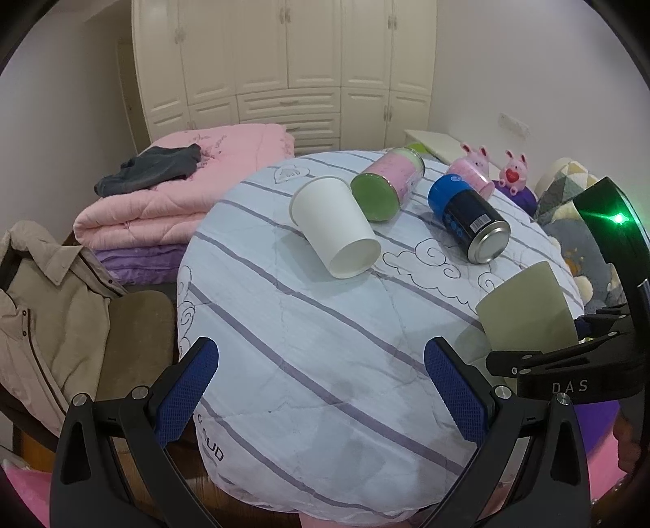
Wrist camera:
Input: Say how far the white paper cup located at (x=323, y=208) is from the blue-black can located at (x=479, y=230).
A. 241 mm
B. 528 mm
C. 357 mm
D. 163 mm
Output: D
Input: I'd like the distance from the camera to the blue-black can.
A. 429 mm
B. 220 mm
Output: B
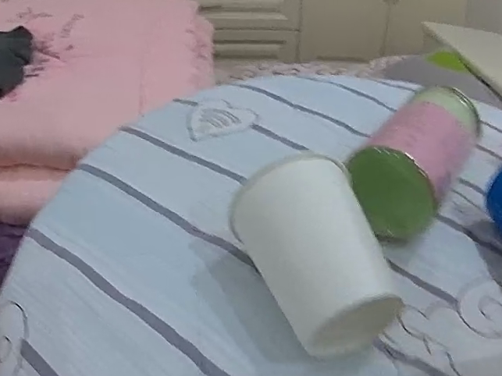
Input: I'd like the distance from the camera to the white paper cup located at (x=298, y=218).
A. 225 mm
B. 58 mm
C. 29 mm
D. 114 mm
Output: A
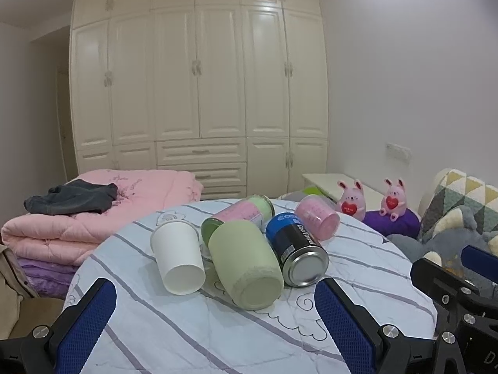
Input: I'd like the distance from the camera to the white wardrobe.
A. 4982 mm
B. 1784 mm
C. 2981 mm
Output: B
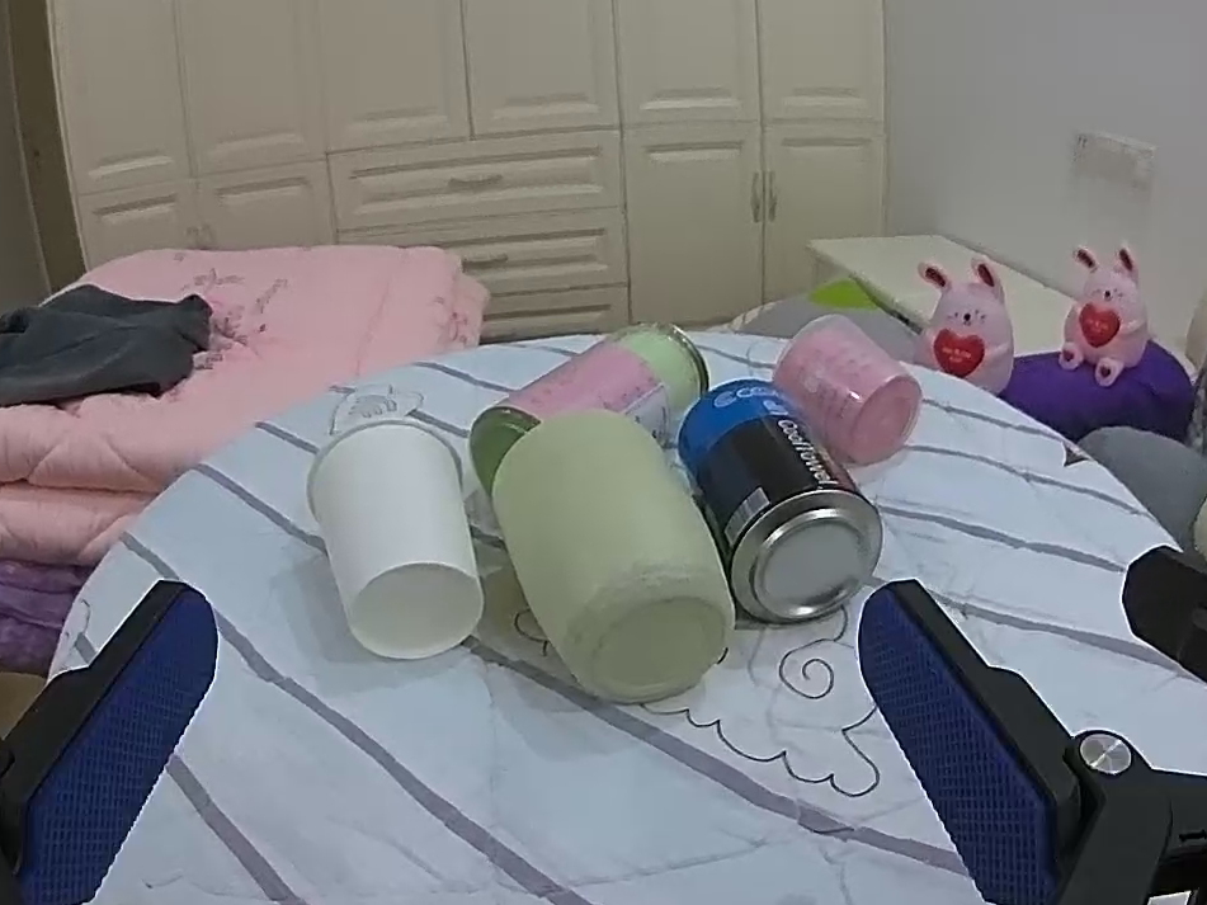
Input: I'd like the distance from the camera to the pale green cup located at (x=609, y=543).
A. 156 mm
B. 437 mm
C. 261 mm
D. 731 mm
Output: C
